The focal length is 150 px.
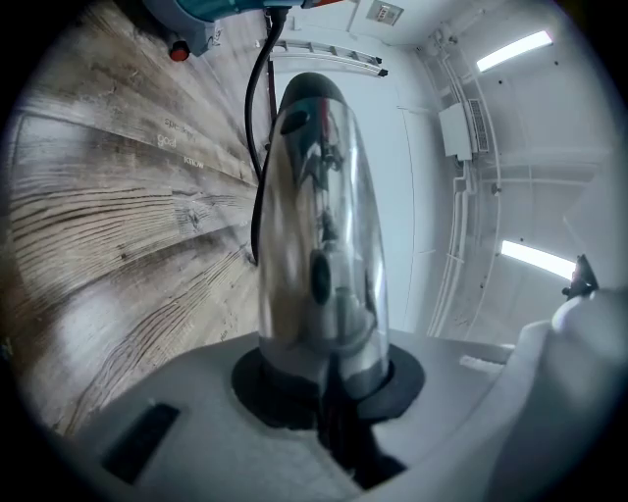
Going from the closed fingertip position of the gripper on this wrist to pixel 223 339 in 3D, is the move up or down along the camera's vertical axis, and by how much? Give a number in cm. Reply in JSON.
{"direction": "down", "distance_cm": 20.6}

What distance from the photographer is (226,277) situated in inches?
16.54

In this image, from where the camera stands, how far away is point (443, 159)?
2005 mm

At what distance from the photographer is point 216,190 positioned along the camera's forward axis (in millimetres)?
382

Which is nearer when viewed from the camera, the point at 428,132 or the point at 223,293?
the point at 223,293

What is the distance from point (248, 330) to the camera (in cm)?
51.3

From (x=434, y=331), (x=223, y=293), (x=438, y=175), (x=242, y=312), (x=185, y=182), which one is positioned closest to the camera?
(x=185, y=182)

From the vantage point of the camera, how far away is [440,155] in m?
1.981

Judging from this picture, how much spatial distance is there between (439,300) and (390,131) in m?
3.165

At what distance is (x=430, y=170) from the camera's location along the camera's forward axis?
2046mm

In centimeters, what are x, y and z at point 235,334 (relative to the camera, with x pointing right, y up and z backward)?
(-27.3, -28.3, -40.9)

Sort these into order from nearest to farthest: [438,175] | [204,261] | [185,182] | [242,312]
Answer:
[185,182] → [204,261] → [242,312] → [438,175]

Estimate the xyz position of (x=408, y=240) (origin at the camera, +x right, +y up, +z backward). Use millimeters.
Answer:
(1557, 135, -2349)

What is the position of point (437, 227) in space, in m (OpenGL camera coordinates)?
(2.231, 0.388, -2.361)

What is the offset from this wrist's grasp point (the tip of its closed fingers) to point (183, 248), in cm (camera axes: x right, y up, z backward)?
(-29.5, 5.3, -14.1)

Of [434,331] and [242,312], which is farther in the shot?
[434,331]

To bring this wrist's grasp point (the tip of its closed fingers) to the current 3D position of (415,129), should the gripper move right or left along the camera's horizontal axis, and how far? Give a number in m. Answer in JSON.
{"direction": "right", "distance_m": 1.612}

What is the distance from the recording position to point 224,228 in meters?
0.433

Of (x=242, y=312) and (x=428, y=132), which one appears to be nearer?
(x=242, y=312)

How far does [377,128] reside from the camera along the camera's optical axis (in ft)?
5.896

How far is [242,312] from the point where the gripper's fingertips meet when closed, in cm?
51.9

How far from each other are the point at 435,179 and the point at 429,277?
6.331 feet

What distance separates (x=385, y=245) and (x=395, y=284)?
2.784ft

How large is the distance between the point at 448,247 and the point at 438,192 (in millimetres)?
1061

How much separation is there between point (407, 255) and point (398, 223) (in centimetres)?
63.7

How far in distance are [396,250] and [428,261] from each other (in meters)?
0.859

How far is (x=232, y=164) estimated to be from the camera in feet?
1.562
